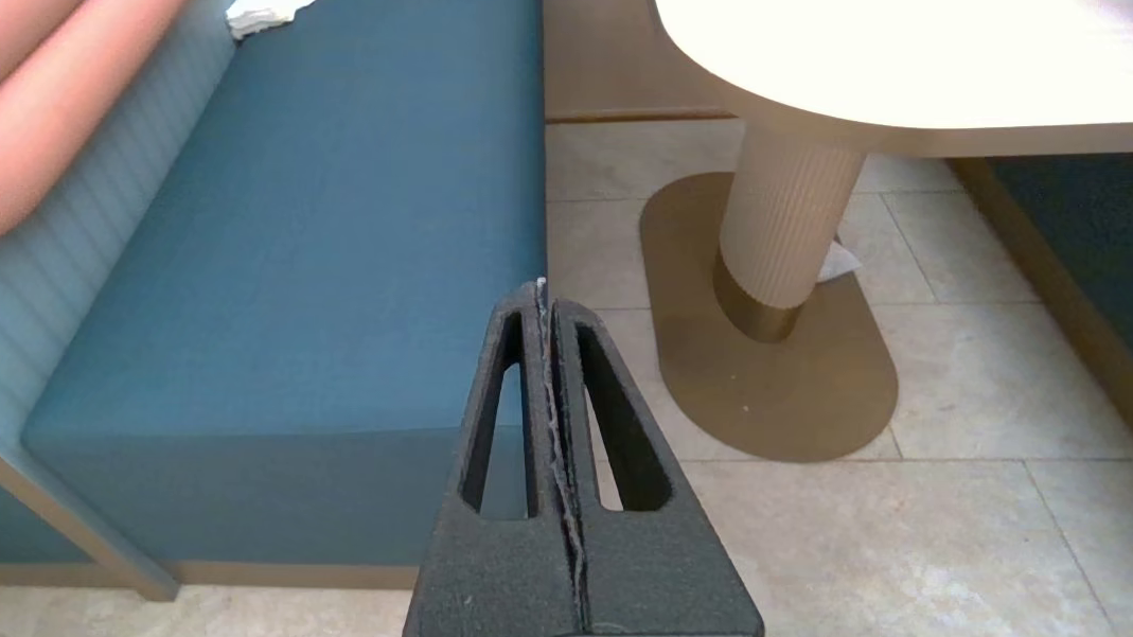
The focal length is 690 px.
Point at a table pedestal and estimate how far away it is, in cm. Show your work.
Location: (775, 357)
Edges: (744, 140), (791, 460)
Size in pixels = √((791 − 744)² + (460 − 140)²) = 323 px
Actual size ≈ 48.6 cm
Depth = focal length × actual size ÷ size in pixels = 690 × 48.6 ÷ 323 = 103.8 cm
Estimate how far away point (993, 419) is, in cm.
105.2
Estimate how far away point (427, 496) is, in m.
0.722
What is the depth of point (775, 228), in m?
1.019
